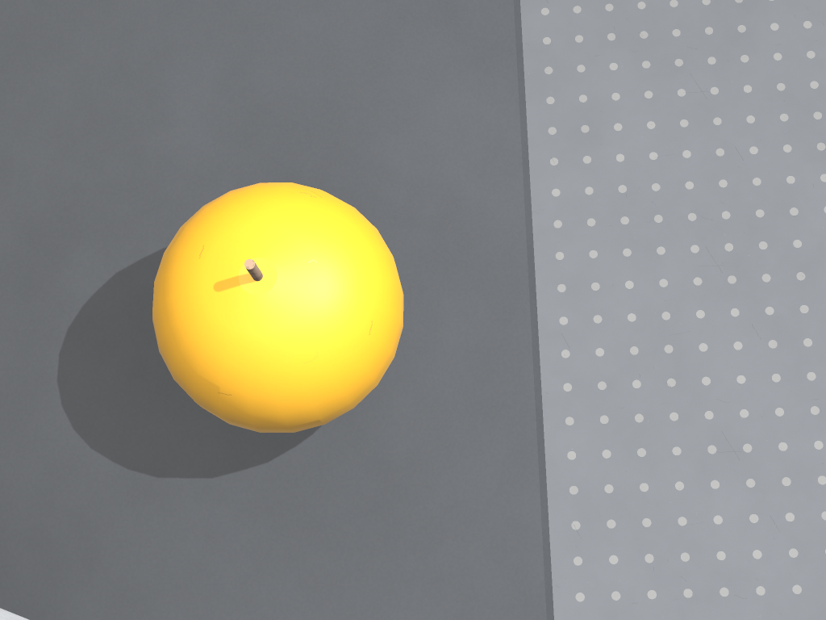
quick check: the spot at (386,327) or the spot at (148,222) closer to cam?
The spot at (386,327)

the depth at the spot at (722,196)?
125.5 cm

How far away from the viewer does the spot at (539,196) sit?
126.8 cm

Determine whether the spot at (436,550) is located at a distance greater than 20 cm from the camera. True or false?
True

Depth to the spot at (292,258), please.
33.3 cm

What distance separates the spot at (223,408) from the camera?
34.3 cm

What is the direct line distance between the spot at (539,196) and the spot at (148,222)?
89.1 cm

